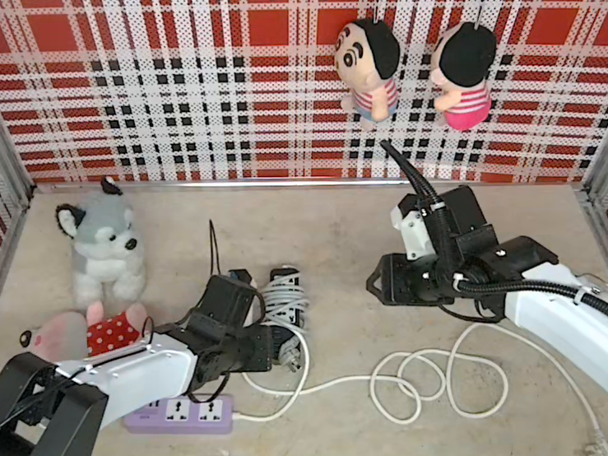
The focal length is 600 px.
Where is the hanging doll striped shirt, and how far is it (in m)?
(367, 52), 0.928 m
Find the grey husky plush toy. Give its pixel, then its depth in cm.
(108, 270), 99.7 cm
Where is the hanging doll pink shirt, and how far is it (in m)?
(460, 84), 0.983 m
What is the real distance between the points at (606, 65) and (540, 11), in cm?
18.2
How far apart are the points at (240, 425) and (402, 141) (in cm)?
65.9
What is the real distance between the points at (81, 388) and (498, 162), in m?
1.002
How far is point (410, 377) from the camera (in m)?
0.956
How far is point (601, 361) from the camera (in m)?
0.515
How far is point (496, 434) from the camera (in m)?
0.898
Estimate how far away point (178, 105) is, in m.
1.143
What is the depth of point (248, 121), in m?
1.177
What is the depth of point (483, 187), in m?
1.270
